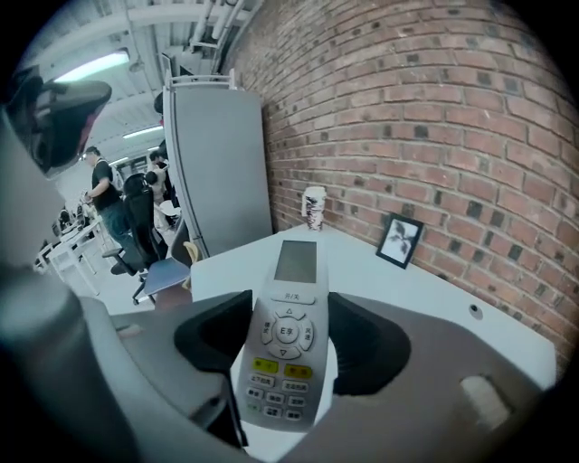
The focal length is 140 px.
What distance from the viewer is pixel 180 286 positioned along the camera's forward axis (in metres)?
0.663

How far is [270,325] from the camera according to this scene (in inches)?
3.02

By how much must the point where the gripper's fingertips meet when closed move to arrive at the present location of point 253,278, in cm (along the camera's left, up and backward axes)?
(9.0, -9.2, -25.1)

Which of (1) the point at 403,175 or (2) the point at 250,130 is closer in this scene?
(1) the point at 403,175

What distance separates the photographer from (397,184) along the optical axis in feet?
1.114

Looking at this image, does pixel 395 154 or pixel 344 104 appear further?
pixel 344 104

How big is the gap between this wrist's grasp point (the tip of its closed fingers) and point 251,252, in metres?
0.384

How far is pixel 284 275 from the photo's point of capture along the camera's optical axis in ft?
0.330

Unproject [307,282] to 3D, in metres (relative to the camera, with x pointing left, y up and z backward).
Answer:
(-0.013, -0.042, -0.097)

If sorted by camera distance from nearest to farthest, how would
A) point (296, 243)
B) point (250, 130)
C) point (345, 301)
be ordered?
1. point (345, 301)
2. point (296, 243)
3. point (250, 130)

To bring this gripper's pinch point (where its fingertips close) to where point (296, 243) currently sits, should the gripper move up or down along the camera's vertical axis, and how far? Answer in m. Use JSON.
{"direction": "up", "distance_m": 0.038}

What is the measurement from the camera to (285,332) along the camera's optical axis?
72 mm

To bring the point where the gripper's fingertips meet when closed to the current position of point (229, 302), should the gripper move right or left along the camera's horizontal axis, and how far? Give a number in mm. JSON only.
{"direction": "left", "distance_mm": 27}

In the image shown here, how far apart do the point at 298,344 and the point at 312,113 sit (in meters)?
0.698

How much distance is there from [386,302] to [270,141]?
3.195 feet

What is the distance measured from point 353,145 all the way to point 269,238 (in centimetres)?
47.1

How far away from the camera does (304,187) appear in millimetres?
688

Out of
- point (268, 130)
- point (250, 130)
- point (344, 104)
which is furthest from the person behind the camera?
point (268, 130)

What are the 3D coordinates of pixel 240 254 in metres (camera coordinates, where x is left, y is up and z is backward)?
(0.170, -0.098, -0.458)

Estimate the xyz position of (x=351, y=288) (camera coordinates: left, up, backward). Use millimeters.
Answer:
(-158, -155, -311)

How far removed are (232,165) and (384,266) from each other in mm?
824

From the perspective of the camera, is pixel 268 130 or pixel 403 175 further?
pixel 268 130

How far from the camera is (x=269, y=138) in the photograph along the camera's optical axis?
0.796 m

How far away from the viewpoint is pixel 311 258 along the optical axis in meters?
0.107

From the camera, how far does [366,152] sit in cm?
38.3

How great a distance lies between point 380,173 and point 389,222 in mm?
159

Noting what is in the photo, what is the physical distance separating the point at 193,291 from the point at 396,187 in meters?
0.662
